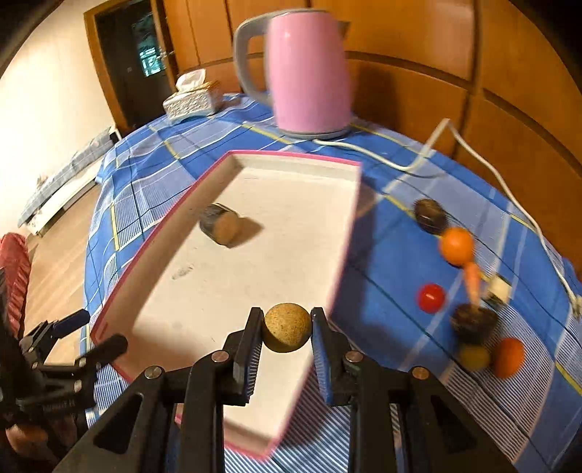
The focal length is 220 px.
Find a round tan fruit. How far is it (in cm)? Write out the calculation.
Position in the image: (287, 327)
Edges: (287, 302), (287, 353)
Apparent size = 353 - 302 = 51 px
Physical size ≈ 2.6 cm
Depth = focal length × physical size / apparent size = 220 × 2.6 / 51 = 11.2 cm
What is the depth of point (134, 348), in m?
0.16
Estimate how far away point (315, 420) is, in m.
0.13
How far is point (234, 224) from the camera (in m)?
0.21
